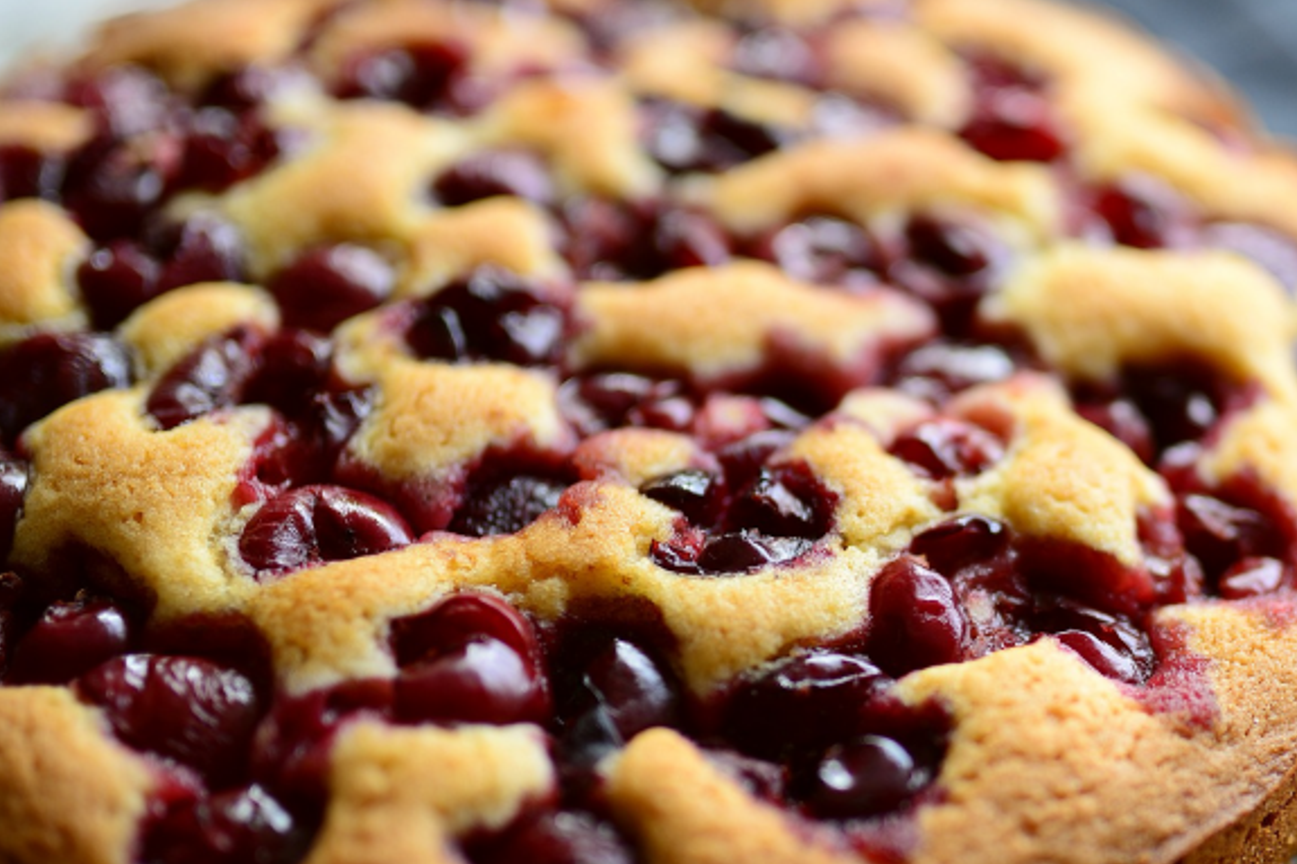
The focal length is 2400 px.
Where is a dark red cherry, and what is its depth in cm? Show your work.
Position in the image: (179, 709)
Edges: (84, 675), (251, 736)
Apparent size = √((251 - 84)² + (736 - 675)²) = 178 px
Real size ≈ 2.2 cm
Distance = focal length × real size / apparent size = 2400 × 2.2 / 178 = 29.7 cm
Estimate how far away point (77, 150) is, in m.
0.389
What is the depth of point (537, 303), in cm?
36.0
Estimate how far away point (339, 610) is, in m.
0.306
